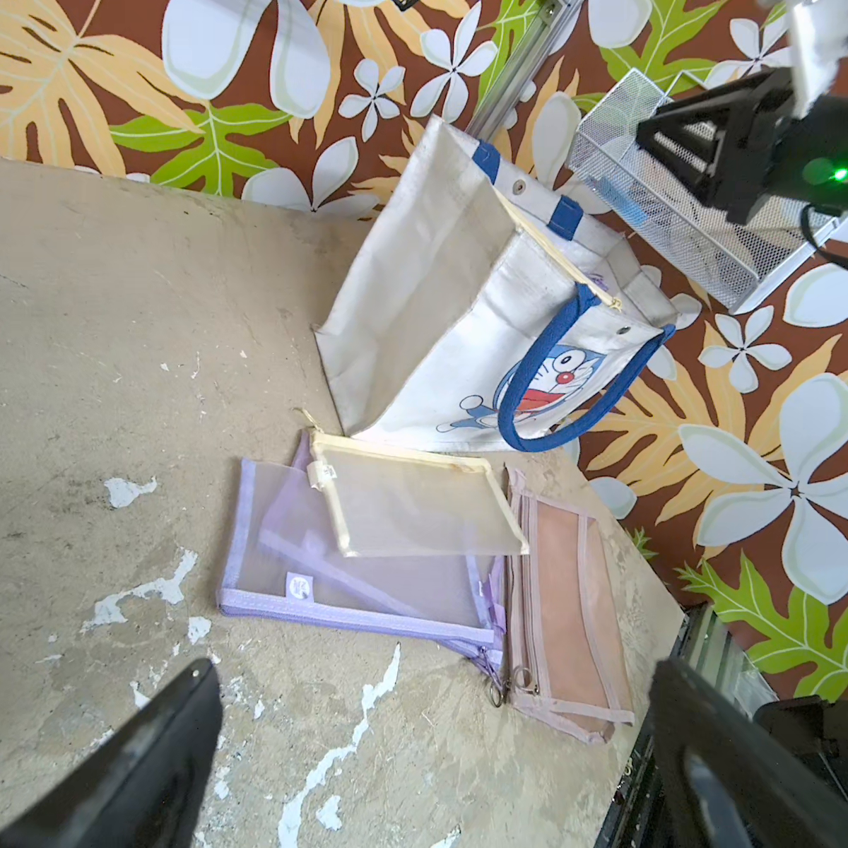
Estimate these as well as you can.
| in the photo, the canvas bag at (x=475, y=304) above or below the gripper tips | above |
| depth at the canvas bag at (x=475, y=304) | 363 mm |
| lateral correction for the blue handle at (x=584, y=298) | right |
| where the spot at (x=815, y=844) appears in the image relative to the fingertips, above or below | below |
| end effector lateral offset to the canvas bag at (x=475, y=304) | right: 29 mm |
